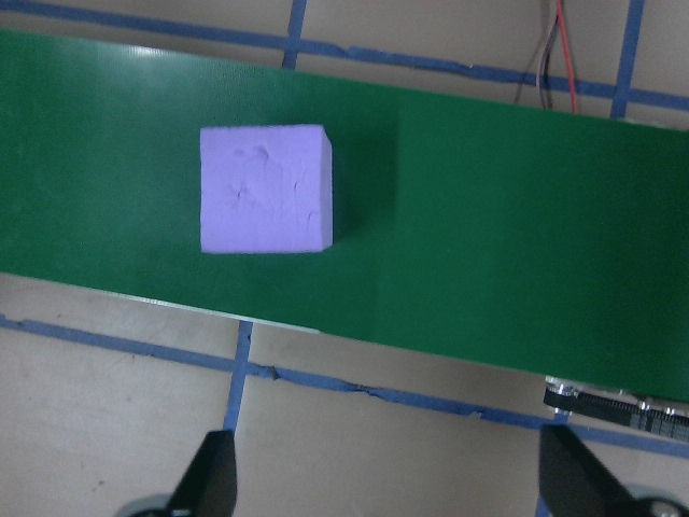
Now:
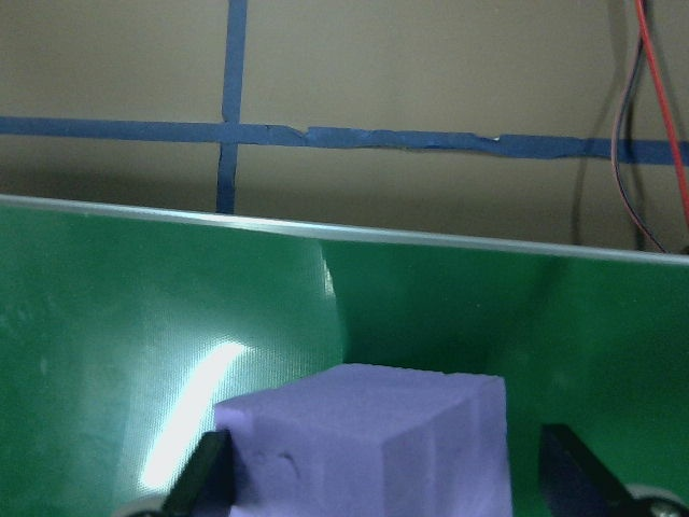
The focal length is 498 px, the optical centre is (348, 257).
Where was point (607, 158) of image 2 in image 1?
[534, 84]
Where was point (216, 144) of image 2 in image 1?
[282, 51]
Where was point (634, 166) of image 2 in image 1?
[548, 91]
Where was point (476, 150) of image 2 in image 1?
[457, 72]
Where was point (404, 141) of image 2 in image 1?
[412, 62]
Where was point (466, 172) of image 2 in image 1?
[450, 86]
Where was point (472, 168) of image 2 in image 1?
[453, 83]
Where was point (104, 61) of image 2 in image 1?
out of view
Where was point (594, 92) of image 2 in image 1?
[529, 44]
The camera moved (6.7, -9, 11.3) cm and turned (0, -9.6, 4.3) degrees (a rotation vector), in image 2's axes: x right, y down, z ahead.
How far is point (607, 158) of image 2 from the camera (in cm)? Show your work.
Match in image 1: (534, 84)
Lens distortion: small
Corrected for the turn = (534, 84) rotated by (0, 9.6, -4.3) degrees = (621, 52)
Parallax in y = 52 - 158 = -106 px
Pixels from centre = 52 - 257 = -205 px
Depth = (focal length * move down - pixels from centre * move ahead) / parallax = (498 * (-9) - (-205) * 11.3) / (-106) = (-4482 - (-2316.5)) / (-106) = -2165.5 / (-106) = 20.4 cm
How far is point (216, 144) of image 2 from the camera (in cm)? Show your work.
Match in image 1: (282, 51)
Lens distortion: small
Corrected for the turn = (282, 51) rotated by (0, 9.6, -4.3) degrees = (351, 56)
Parallax in x = 351 - 216 = 135 px
Pixels from centre = 351 - 348 = 3 px
Depth = (focal length * move right - pixels from centre * move ahead) / parallax = (498 * 6.7 - 3 * 11.3) / 135 = (3336.6 - 33.9) / 135 = 3302.7 / 135 = 24.5 cm
